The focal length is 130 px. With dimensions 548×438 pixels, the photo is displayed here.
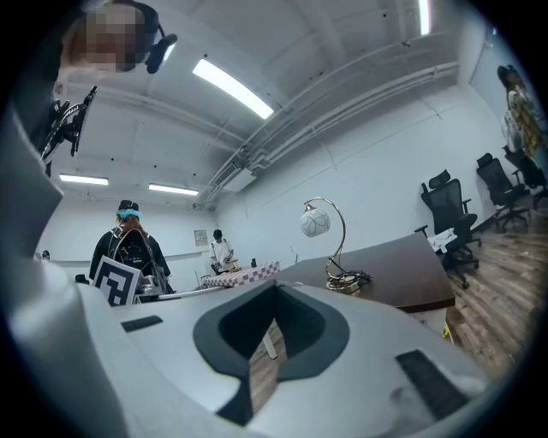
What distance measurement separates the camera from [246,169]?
9.108 ft

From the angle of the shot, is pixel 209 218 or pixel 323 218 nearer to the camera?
pixel 323 218

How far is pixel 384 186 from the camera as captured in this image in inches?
66.71

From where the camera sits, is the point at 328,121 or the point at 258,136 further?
the point at 258,136

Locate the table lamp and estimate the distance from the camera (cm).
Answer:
(314, 223), 48.5 cm

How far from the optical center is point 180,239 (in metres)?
3.447

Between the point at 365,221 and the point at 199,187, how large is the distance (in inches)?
167.26

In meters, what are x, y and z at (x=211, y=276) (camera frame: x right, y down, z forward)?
(-2.074, 1.935, 3.738)

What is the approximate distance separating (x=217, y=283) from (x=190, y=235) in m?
2.847

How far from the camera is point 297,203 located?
2694mm

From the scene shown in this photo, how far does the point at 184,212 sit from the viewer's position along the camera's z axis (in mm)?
3807

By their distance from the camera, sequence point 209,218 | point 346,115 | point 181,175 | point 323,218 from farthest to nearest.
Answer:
point 209,218
point 181,175
point 346,115
point 323,218

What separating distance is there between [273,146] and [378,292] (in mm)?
2990

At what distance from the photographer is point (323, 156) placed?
2338 mm

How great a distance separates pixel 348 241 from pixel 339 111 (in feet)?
7.250

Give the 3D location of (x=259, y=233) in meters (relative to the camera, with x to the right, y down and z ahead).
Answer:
(-0.410, 0.409, 3.355)

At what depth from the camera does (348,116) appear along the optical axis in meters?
1.686

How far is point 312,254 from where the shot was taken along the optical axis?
246.8cm

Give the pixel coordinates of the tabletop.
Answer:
[398,278]
